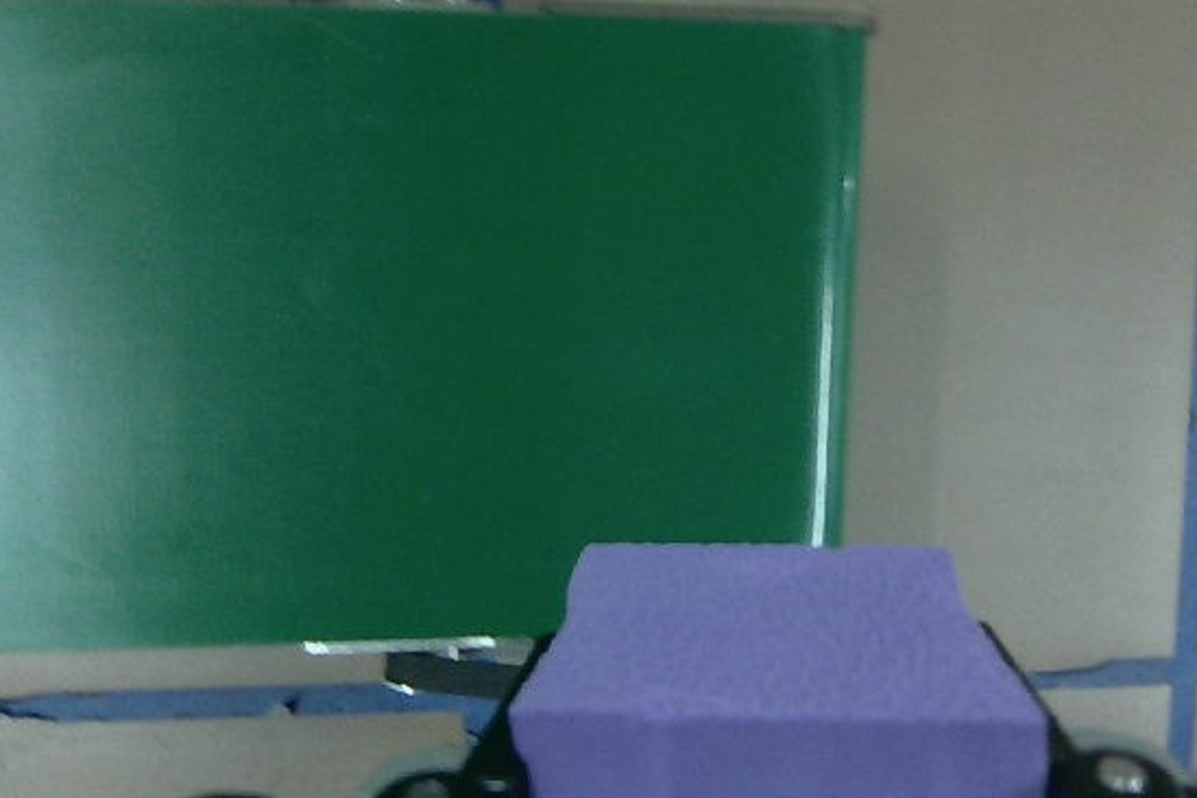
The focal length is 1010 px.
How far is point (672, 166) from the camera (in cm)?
23.8
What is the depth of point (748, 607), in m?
0.138
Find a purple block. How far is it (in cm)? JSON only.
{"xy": [724, 690], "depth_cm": 12.0}
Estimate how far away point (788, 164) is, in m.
0.241
